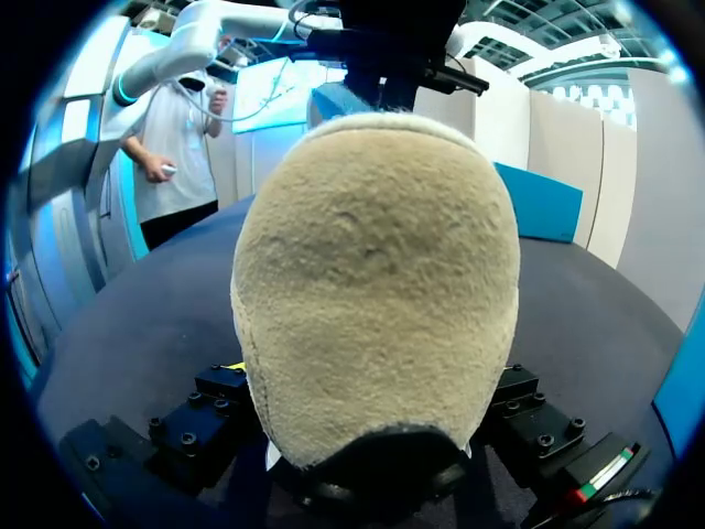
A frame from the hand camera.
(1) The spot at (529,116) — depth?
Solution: About 1406 millimetres
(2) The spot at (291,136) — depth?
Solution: About 1587 millimetres
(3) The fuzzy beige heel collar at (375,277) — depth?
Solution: About 46 millimetres
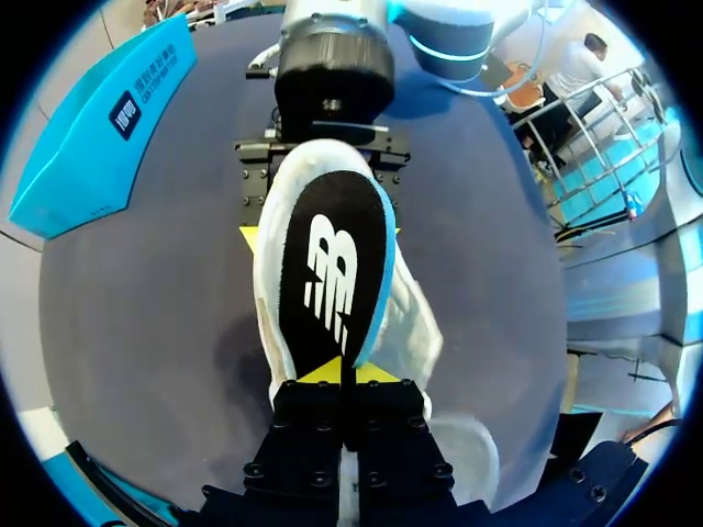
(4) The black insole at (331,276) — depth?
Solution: About 101 millimetres
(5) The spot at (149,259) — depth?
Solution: About 180 millimetres
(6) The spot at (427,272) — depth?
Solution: About 227 millimetres
